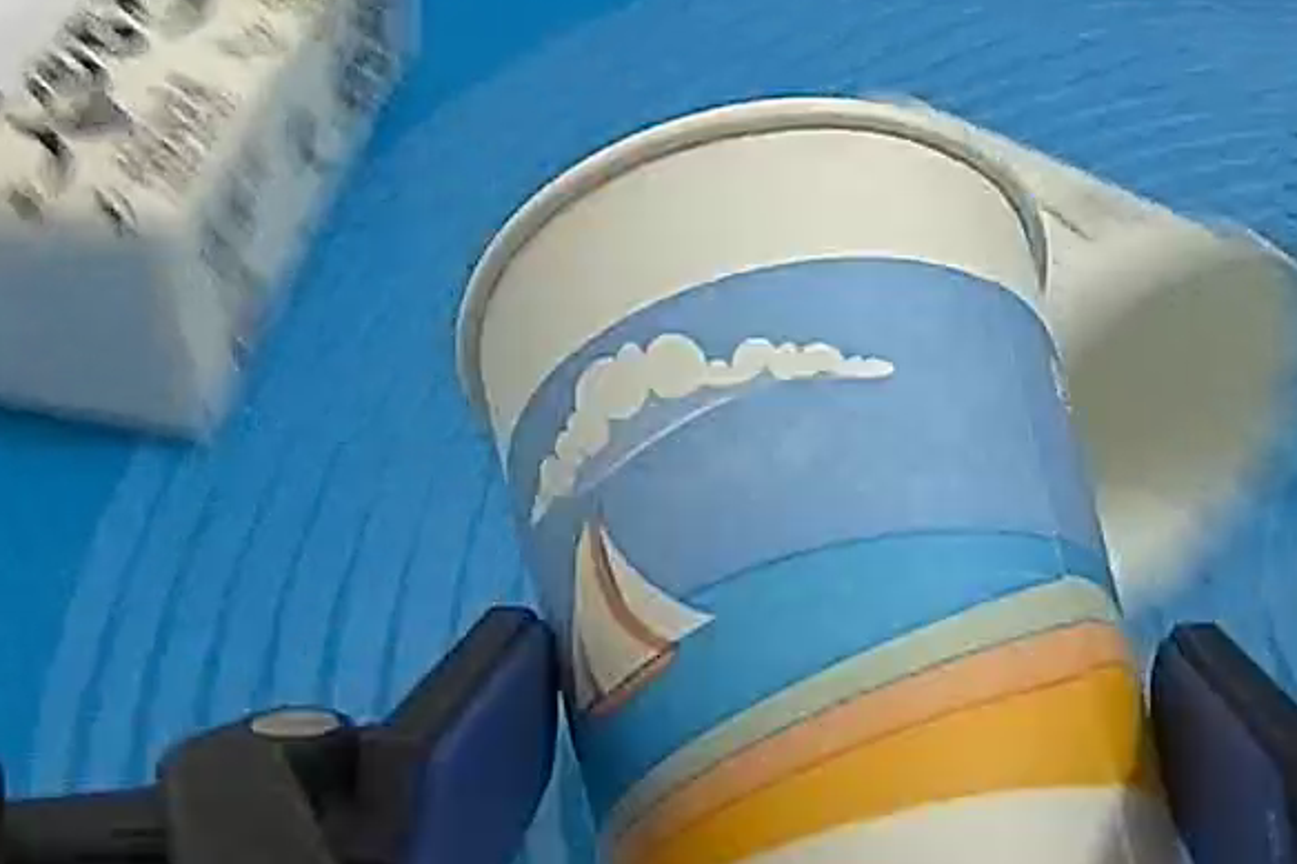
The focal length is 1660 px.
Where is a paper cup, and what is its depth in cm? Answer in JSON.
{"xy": [816, 560], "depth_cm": 13.2}
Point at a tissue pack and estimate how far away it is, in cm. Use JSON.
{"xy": [105, 187], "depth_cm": 26.1}
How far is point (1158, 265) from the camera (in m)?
0.245
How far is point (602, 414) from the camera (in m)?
0.144
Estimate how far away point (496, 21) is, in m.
0.414
